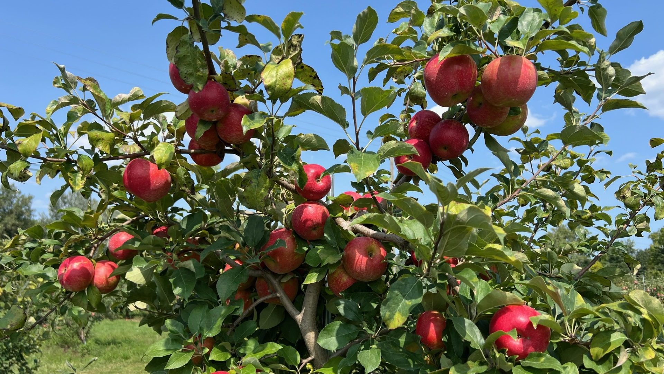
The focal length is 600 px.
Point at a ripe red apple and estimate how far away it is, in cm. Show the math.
Location: (523, 331)
Endpoints: (495, 313), (546, 349)
Size in pixels = √((546 − 495)² + (349 − 313)²) = 62 px
True size ≈ 7.7 cm
Distance = focal length × true size / size in pixels = 600 × 7.7 / 62 = 74.5 cm
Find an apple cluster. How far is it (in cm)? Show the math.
Location: (478, 99)
Endpoints: (394, 158), (531, 62)
Size in pixels = √((531 − 394)² + (158 − 62)²) = 167 px
True size ≈ 23.3 cm
Distance = focal length × true size / size in pixels = 600 × 23.3 / 167 = 83.7 cm
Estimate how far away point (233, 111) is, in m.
0.85
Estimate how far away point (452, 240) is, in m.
0.69
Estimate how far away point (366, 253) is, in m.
0.85
